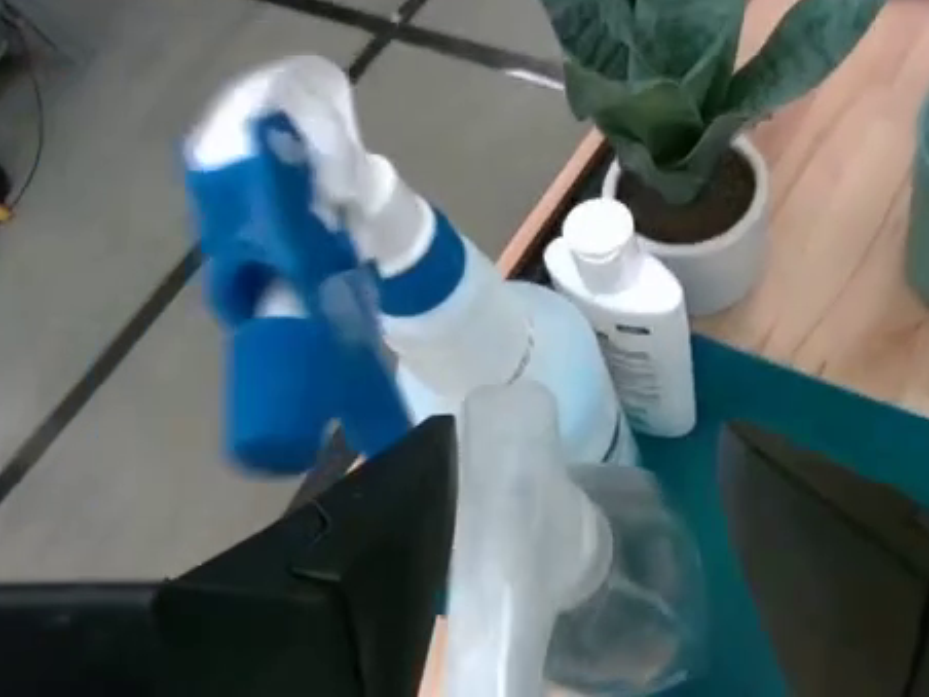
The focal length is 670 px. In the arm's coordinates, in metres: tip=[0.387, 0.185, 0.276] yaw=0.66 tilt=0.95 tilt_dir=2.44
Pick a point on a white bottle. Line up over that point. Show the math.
White bottle: at (609, 276)
Where the gripper would land: (708, 655)
Gap right in the image ≈ -0.012 m
Gap up in the image ≈ 0.118 m
Image right, in the arm's axes = (cos(yaw), sin(yaw)) = (cos(0.66), sin(0.66)) = (0.790, 0.613)
Image up, in the arm's axes = (-sin(yaw), cos(yaw)) = (-0.613, 0.790)
Move = gap right * image right + gap up * image up = -0.012 * (0.790, 0.613) + 0.118 * (-0.613, 0.790) = (-0.082, 0.086) m
Goal = tip + move = (0.387, 0.185) + (-0.082, 0.086) = (0.305, 0.271) m
Distance to move = sqrt((-0.082)^2 + 0.086^2) = 0.119 m
Lined up already (within 0.02 m)? 0.119 >= 0.02, so no
